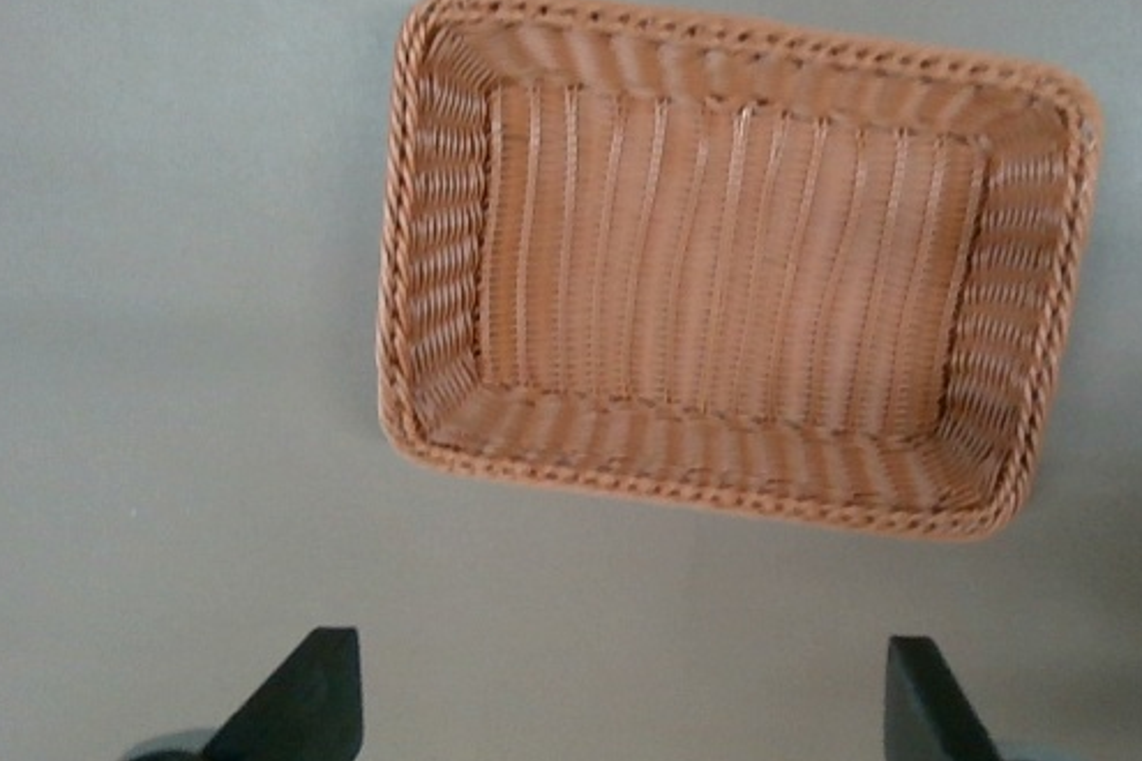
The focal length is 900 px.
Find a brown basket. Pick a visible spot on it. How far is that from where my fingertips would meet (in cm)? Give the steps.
Where the fingertips would meet: pixel (624, 684), depth ≈ 16.4 cm
Brown basket: pixel (716, 261), depth ≈ 51.0 cm
Ahead = object depth - fingertip depth = 51.0 - 16.4 = 34.6 cm
Right of the fingertips ≈ 3.0 cm
Down from the fingertips ≈ -11.1 cm
Straight-line distance = √(ahead² + right² + down²) = √(34.6² + 3.0² + (-11.1)²) = 36.5 cm
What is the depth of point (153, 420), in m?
0.54
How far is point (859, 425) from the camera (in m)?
0.53
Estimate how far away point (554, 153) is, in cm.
49.6
